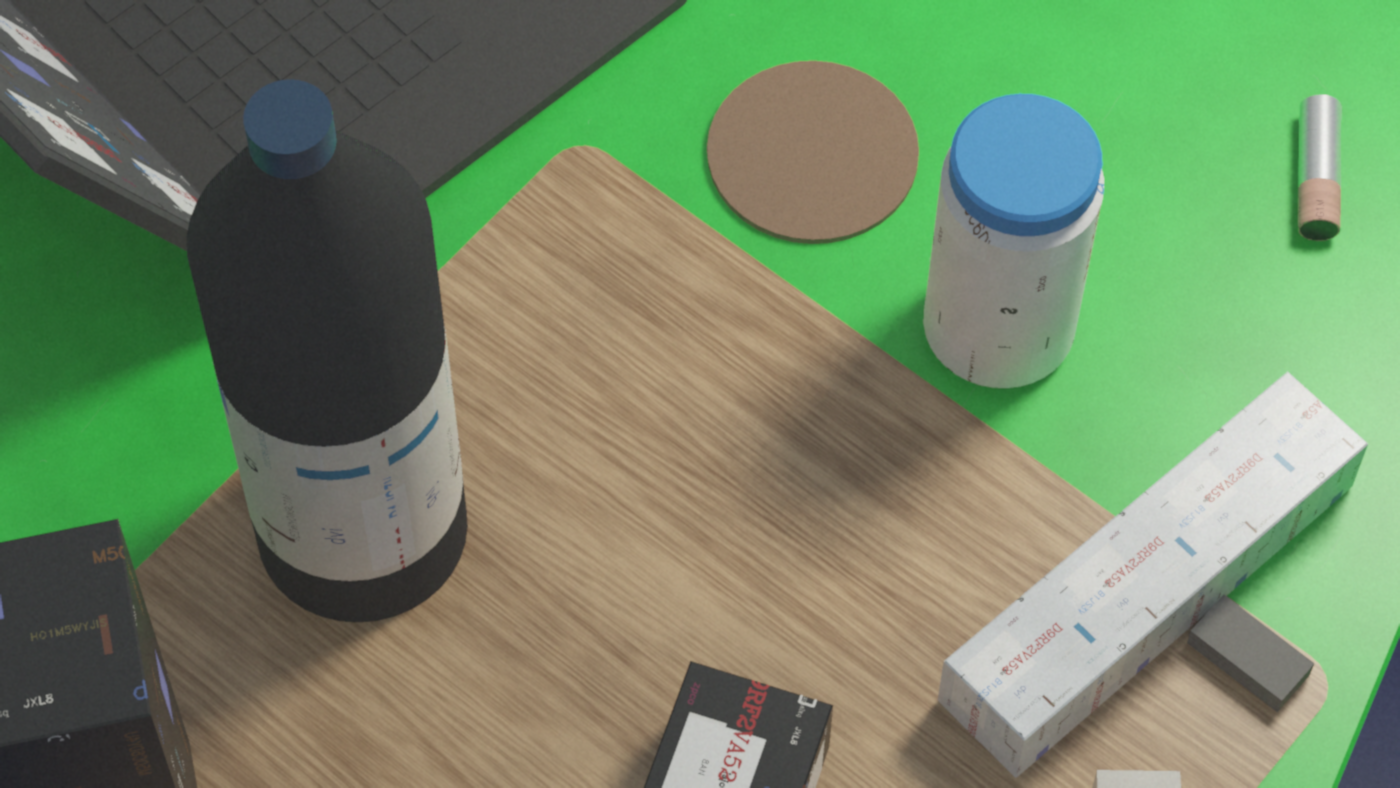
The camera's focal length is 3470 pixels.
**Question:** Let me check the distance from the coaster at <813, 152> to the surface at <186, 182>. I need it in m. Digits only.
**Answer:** 0.27

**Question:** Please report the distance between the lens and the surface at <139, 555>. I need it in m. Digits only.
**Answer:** 1.44

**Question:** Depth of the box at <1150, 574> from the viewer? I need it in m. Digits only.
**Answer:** 1.39

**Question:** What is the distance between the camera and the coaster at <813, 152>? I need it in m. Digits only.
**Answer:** 1.53

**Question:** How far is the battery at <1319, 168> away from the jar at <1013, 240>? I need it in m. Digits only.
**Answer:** 0.20

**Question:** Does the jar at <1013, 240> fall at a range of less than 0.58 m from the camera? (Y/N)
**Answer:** N

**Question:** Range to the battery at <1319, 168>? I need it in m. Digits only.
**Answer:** 1.51

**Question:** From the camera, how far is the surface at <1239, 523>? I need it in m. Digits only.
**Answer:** 1.40

